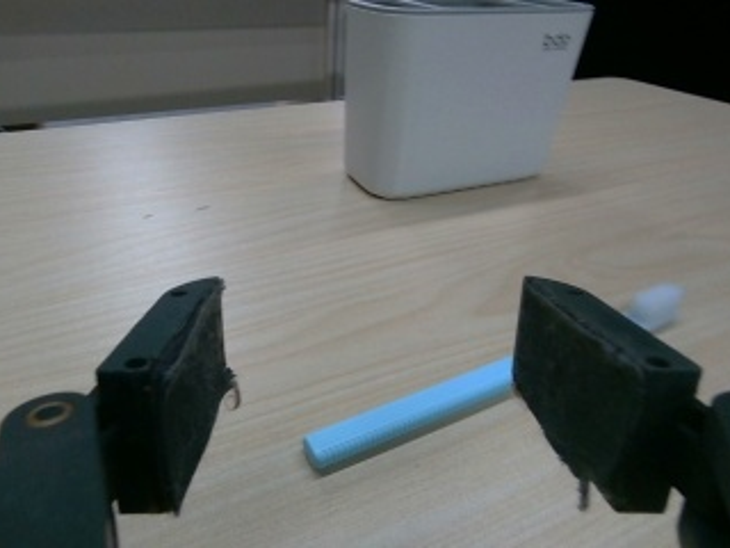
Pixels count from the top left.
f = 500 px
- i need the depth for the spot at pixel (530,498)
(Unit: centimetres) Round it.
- 16 cm
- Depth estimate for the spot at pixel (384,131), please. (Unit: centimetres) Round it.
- 30 cm
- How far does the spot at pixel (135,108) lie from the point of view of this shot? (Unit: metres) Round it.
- 1.50 m
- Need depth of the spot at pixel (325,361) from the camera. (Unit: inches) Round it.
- 8 in
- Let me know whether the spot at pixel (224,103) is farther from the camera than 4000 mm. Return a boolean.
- False
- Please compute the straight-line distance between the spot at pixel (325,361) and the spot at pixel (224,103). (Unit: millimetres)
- 1615 mm
